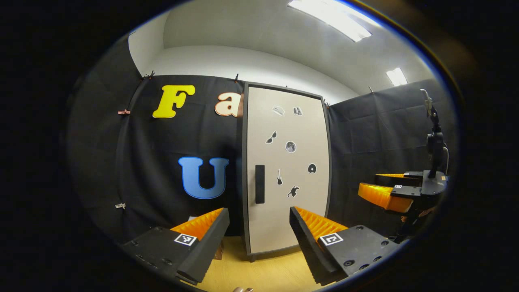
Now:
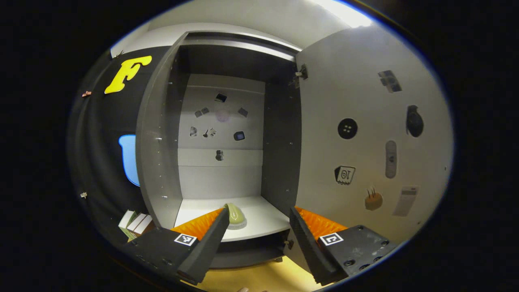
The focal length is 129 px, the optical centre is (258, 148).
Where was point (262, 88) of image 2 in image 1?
hidden
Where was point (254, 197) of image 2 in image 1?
hidden
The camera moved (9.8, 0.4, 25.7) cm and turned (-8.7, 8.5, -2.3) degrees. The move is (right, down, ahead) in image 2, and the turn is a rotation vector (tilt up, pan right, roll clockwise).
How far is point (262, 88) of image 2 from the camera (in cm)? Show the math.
Match in image 1: hidden, so can't triangulate
Estimated depth ~ 55.9 cm
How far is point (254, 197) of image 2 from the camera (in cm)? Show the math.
Match in image 1: hidden, so can't triangulate
Estimated depth ~ 54.1 cm
